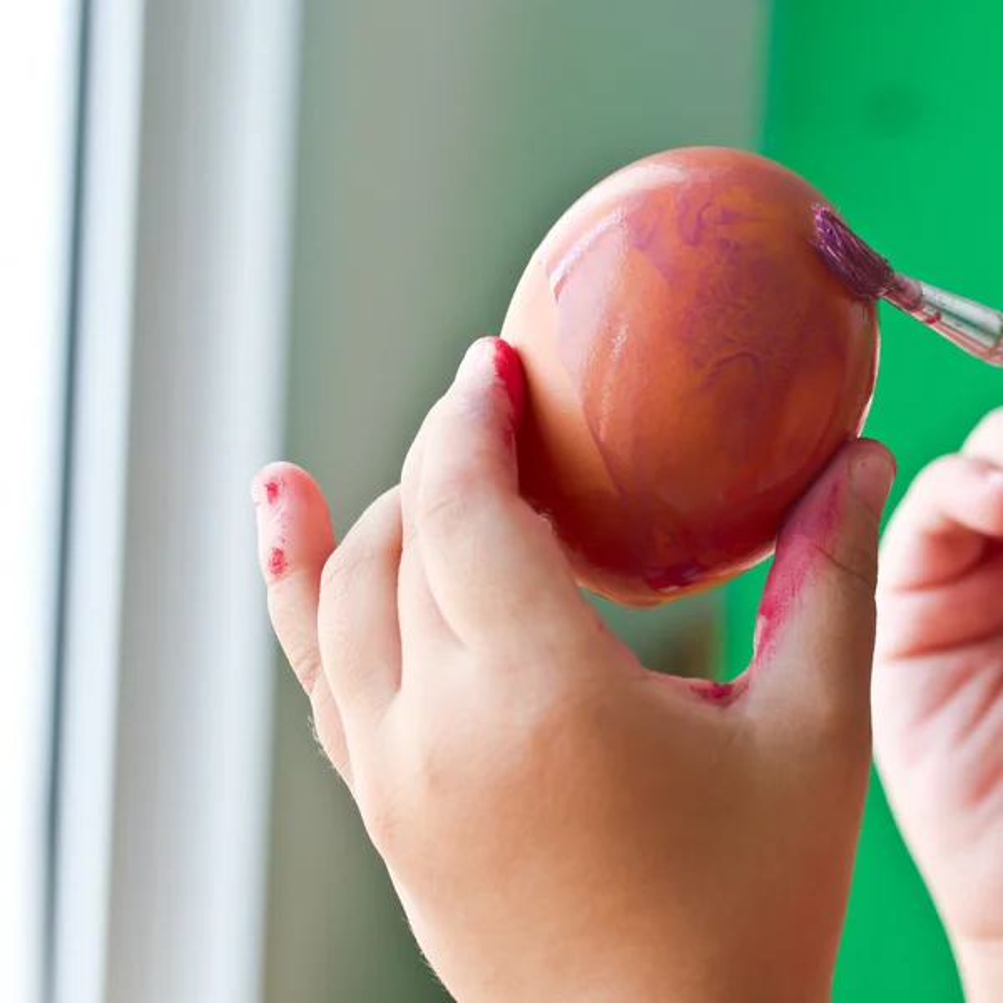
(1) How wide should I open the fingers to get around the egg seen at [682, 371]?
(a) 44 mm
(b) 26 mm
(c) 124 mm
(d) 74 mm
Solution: a
